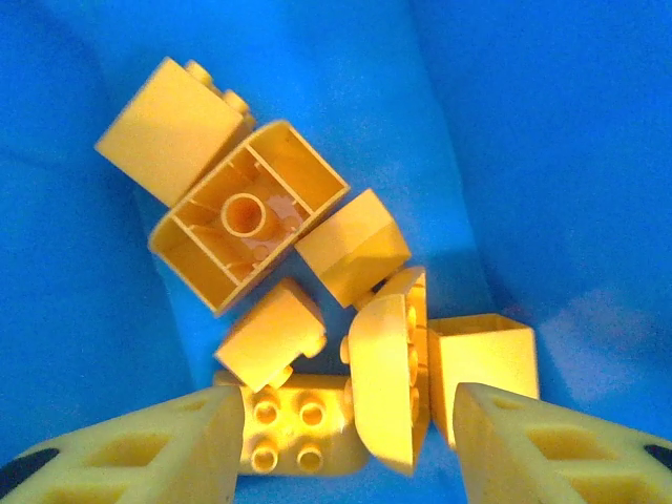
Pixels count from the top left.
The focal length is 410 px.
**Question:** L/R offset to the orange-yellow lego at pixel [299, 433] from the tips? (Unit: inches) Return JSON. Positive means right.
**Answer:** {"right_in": -0.6}

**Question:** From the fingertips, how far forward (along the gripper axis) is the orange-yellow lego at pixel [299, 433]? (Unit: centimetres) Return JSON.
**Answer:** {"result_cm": 3.4}

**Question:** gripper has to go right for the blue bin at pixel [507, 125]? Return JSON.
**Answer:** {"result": true}

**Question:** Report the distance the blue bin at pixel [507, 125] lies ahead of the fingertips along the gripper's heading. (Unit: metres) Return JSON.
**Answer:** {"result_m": 0.056}

